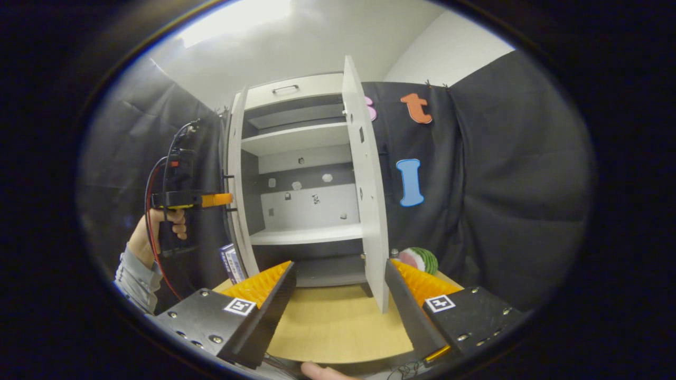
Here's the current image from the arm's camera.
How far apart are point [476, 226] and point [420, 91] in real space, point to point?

Approx. 1094 mm.

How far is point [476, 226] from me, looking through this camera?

Approx. 793 mm.

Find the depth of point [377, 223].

Approx. 341 mm.

